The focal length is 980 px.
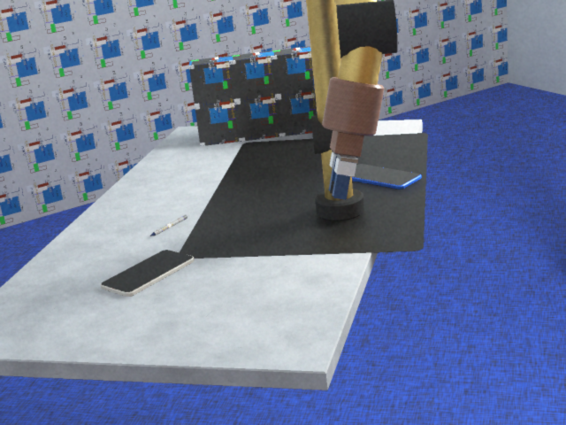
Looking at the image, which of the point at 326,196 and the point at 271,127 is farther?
the point at 271,127

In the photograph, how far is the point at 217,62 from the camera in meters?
2.263

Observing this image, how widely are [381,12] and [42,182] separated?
3.609 meters

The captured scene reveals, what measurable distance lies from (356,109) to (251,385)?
40.8cm

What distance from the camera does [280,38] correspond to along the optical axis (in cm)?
511.5

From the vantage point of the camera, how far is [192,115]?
195.45 inches

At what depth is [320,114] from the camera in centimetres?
175.2

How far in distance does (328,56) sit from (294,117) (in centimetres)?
64.4

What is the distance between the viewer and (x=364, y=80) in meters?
1.287

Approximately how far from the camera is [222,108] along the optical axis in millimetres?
2303

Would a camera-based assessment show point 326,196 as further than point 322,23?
Yes

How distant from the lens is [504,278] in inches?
140.95

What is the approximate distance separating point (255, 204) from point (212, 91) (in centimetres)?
45.7

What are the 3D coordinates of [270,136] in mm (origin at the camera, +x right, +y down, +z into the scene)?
(-31, -181, 2336)

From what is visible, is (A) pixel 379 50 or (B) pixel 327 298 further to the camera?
(B) pixel 327 298

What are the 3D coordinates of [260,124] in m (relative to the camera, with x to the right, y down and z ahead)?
(-0.054, -0.209, 2.323)

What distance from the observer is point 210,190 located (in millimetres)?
2037
